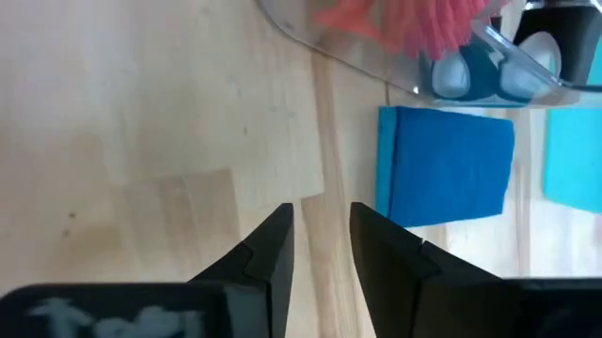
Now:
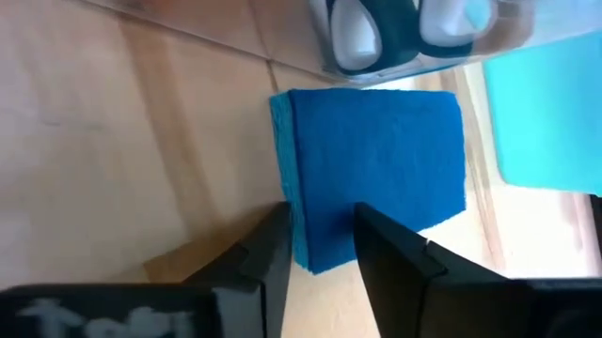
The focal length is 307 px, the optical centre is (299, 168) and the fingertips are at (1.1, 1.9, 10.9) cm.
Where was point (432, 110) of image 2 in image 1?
[495, 132]
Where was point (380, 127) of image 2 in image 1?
[454, 138]
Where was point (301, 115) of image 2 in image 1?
[404, 123]
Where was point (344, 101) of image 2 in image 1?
[433, 117]
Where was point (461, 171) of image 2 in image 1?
[504, 183]
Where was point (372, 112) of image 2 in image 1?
[451, 129]
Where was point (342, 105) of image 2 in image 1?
[431, 120]
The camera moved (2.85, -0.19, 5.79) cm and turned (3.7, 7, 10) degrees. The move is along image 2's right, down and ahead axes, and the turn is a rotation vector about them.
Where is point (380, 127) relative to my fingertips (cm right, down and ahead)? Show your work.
Same point in image 1: (454, 138)
Lens distortion: small
Corrected for the turn = (454, 138) rotated by (-3.7, -7, -10) degrees = (403, 137)
Parallax in x = 403 − 380 = 23 px
Pixels from centre = 403 − 299 = 104 px
Depth = (focal length × move right − pixels from centre × move ahead) / parallax = (307 × 2.85 − 104 × 5.79) / 23 = (874.95 − 602.16) / 23 = 272.79 / 23 = 11.9 cm
Right of the camera = (x − centre x) × depth / focal length = (380 − 299) × 11.9 / 307 = 3.1 cm
Down from the camera = (y − centre y) × depth / focal length = (127 − 168) × 11.9 / 307 = -1.6 cm
Offset = (right, down, depth) − fingertips = (3.1, -1.6, 11.9) − (1.1, 1.9, 10.9) = (2.0, -3.5, 1.0) cm
Is that point where the fingertips would close? no
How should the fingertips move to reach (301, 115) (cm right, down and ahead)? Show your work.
Same point in image 1: (404, 123)
Lens distortion: small
Corrected for the turn = (404, 123) rotated by (-3.7, -7, -10) degrees = (356, 130)
Parallax in x = 356 − 301 = 55 px
Pixels from centre = 356 − 299 = 57 px
Depth = (focal length × move right − pixels from centre × move ahead) / parallax = (307 × 2.85 − 57 × 5.79) / 55 = (874.95 − 330.03) / 55 = 544.92 / 55 = 9.9 cm
Right of the camera = (x − centre x) × depth / focal length = (301 − 299) × 9.9 / 307 = 0.1 cm
Down from the camera = (y − centre y) × depth / focal length = (115 − 168) × 9.9 / 307 = -1.7 cm
Offset = (right, down, depth) − fingertips = (0.1, -1.7, 9.9) − (1.1, 1.9, 10.9) = (-1.0, -3.6, -1.0) cm
Is that point where the fingertips would close? no
